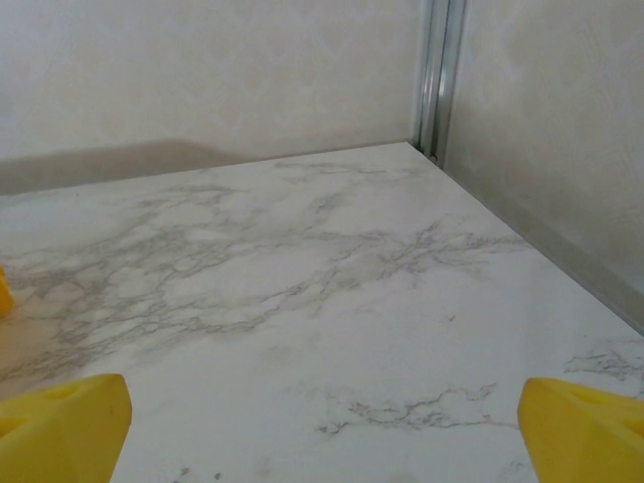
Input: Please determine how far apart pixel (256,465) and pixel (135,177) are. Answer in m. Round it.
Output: 0.38
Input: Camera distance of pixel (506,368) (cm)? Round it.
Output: 22
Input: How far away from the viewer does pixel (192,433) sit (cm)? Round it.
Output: 19
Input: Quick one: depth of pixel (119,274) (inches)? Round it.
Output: 12
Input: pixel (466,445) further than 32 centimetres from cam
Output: no
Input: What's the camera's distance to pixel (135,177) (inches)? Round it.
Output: 18
